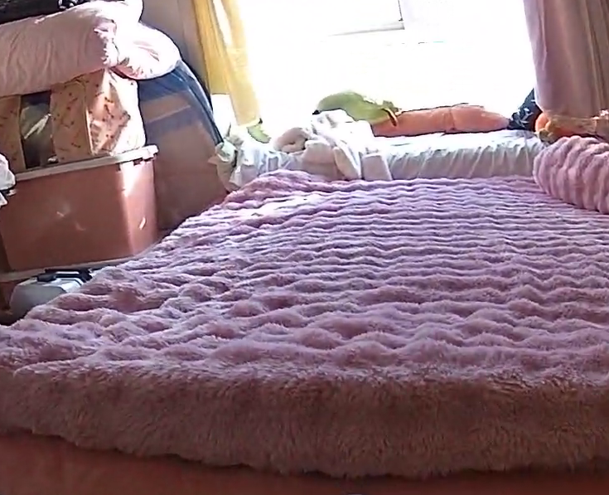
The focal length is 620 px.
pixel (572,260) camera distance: 110.3 centimeters
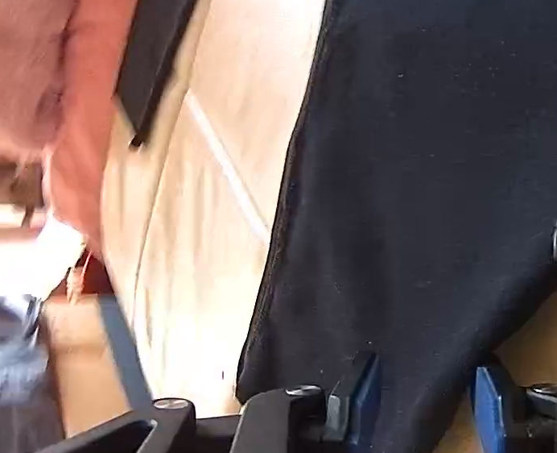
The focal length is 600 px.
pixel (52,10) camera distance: 49.7 centimeters
